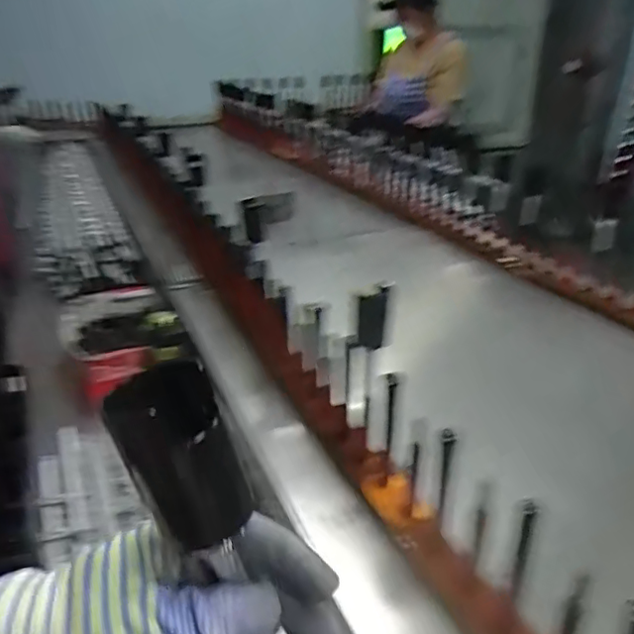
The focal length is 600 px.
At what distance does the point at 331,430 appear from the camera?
793mm

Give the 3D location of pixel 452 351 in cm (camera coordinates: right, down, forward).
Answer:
(31.1, 7.8, 136.9)

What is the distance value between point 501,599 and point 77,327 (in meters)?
1.197

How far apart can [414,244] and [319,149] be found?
121.3 cm

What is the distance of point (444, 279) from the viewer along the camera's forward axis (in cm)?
148.0

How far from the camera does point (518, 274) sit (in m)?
1.371

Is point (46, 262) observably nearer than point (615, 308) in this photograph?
No

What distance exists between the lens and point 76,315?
1450mm

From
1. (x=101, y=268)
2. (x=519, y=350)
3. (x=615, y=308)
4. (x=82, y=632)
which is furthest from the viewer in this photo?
(x=101, y=268)

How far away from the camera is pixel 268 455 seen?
2.767 ft

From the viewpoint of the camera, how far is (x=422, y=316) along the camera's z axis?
1453mm

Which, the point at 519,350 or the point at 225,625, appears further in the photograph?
the point at 519,350

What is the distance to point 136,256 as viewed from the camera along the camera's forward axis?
1772 millimetres

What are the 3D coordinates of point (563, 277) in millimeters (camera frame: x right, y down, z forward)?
(520, -83, 1260)

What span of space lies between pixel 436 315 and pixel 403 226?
0.402 metres

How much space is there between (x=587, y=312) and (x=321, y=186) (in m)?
1.134

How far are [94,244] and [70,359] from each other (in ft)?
2.188

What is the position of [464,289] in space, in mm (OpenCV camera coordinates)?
(355, -66, 1440)

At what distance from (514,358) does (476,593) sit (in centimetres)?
81.3

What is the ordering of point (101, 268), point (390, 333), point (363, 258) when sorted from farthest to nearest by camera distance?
1. point (101, 268)
2. point (363, 258)
3. point (390, 333)

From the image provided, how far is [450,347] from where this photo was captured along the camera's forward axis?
4.534 feet

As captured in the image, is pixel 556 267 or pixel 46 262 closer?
pixel 556 267

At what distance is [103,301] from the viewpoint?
143.1 cm
